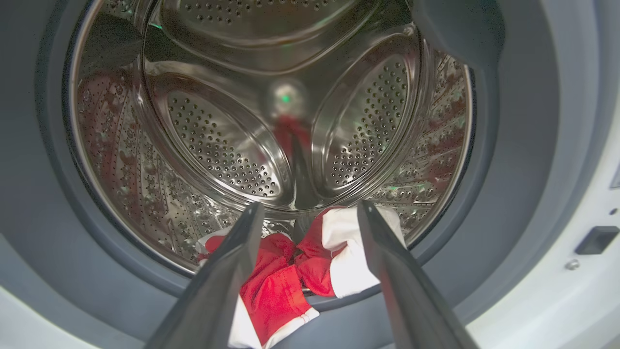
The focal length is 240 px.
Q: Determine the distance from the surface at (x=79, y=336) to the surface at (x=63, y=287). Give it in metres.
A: 0.040 m
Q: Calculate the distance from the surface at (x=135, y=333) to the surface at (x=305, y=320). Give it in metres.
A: 0.139 m
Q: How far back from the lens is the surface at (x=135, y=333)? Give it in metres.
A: 0.184 m
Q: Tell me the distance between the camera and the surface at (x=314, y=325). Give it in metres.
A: 0.210 m
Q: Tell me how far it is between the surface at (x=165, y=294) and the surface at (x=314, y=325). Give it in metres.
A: 0.144 m
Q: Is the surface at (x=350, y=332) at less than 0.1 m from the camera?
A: no
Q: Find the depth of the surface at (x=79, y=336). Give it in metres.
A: 0.168 m
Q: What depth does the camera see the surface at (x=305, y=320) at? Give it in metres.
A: 0.208 m
